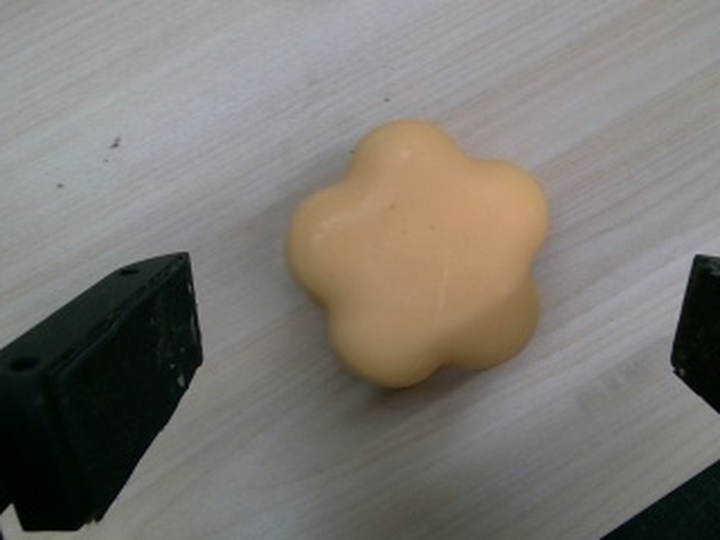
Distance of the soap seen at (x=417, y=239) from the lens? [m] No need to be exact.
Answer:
Depth: 0.11 meters.
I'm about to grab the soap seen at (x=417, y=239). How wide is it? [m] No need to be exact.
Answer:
Somewhere near 0.06 meters.
